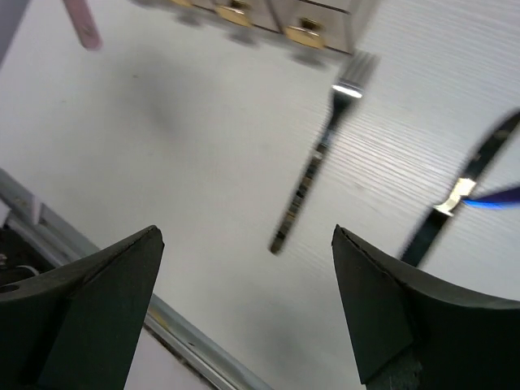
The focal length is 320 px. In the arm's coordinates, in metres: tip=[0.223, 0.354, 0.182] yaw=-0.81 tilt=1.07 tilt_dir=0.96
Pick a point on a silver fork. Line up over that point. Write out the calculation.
Silver fork: pixel (349, 87)
Going straight down, the gripper lands at: (313, 241)
Error right in the image ≈ 0.040 m
Error up in the image ≈ 0.141 m
Image right, in the arm's axes = (cos(yaw), sin(yaw)) = (cos(-0.81), sin(-0.81)) = (0.689, -0.724)
Image up, in the arm's axes = (-sin(yaw), cos(yaw)) = (0.724, 0.689)
Move = error right × image right + error up × image up = 0.040 × (0.689, -0.724) + 0.141 × (0.724, 0.689) = (0.130, 0.068) m
Goal = tip + move = (0.223, 0.354) + (0.130, 0.068) = (0.353, 0.422) m
Length of the move = √(0.130² + 0.068²) = 0.147 m
Already lined up (within 0.02 m)? 0.147 ≥ 0.02, so no
